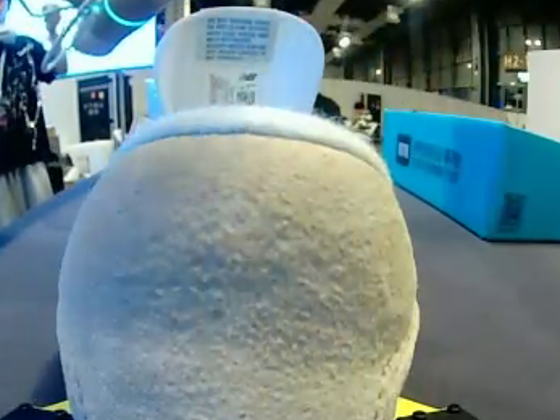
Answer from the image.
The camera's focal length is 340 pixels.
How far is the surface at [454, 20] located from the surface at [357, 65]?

They're about 2.5 m apart.

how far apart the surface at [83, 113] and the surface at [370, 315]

About 5.1 m, straight-line.

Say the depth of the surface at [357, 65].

Looks like 6.9 m.

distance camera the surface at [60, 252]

Somewhere near 0.3 m.

